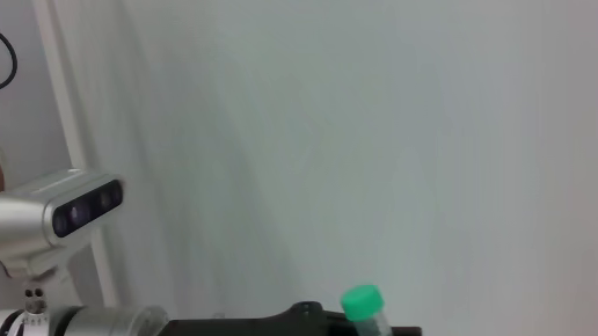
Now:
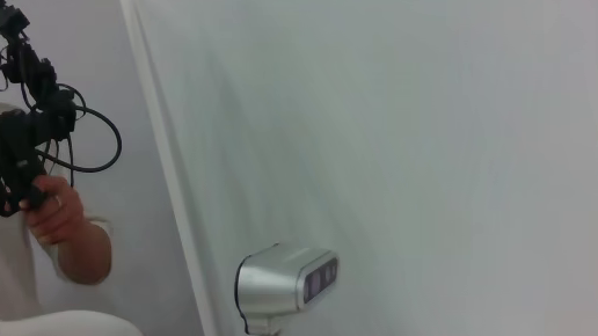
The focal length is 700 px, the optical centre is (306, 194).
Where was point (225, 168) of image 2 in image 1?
[127, 101]
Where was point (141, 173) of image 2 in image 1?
[38, 100]
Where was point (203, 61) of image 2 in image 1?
out of view
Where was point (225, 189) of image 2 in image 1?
[126, 123]
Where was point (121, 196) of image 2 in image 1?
[14, 123]
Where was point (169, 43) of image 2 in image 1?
out of view
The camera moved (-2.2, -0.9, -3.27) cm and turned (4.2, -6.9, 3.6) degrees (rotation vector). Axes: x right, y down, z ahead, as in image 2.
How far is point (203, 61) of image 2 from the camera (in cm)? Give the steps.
In image 1: out of view, so can't triangulate
Depth by eye ≈ 152.4 cm
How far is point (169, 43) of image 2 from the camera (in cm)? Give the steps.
In image 1: out of view, so can't triangulate
Depth by eye ≈ 171.5 cm
